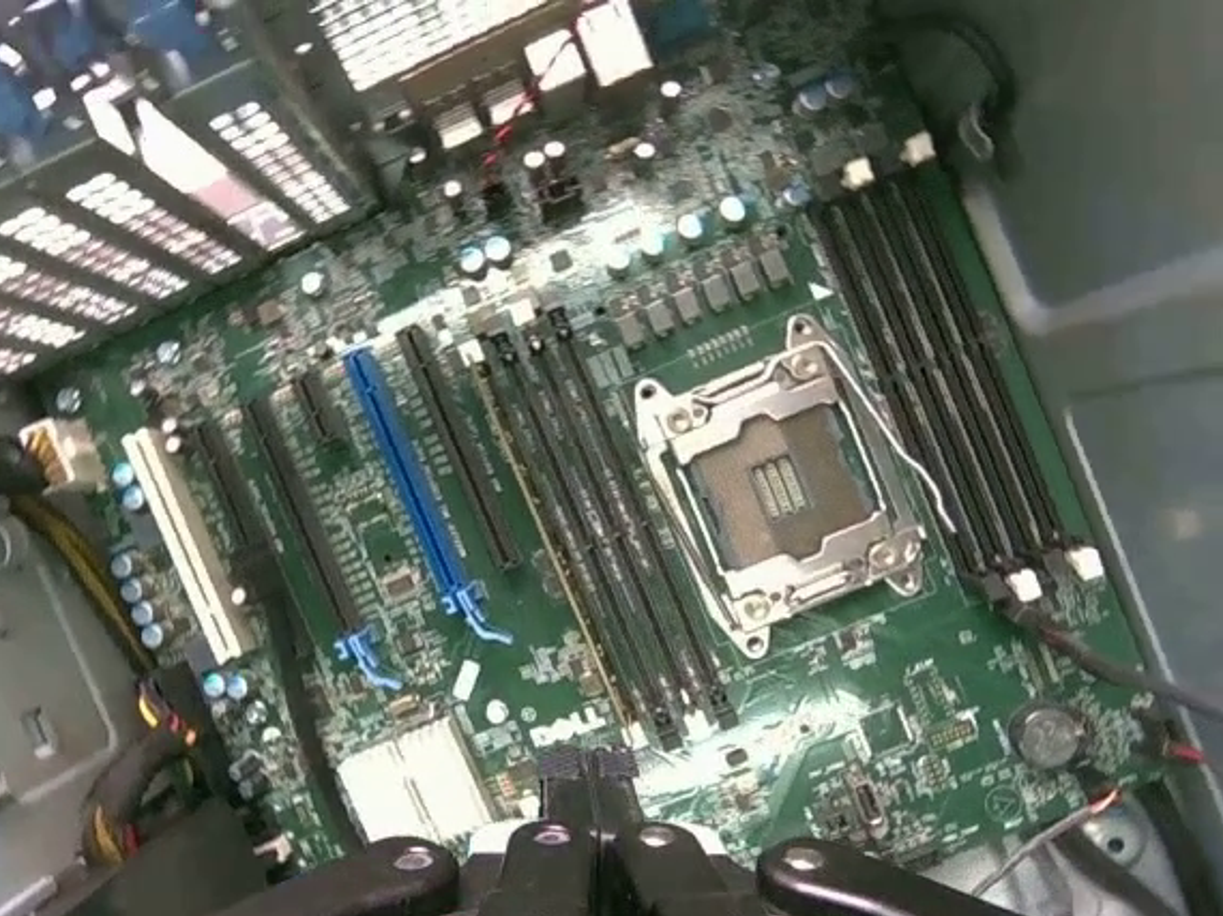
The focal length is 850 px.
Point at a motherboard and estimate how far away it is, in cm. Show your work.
Position in the image: (646, 445)
Opposite edges: (204, 692), (1026, 373)
Apparent size = sqrt((1026 - 204)**2 + (692 - 373)**2) = 882 px
Real size ~ 30.7 cm
Depth = focal length * real size / apparent size = 850 * 30.7 / 882 = 29.6 cm
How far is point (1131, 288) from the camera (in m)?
0.228
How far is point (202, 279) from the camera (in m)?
0.290
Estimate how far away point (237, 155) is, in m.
0.225
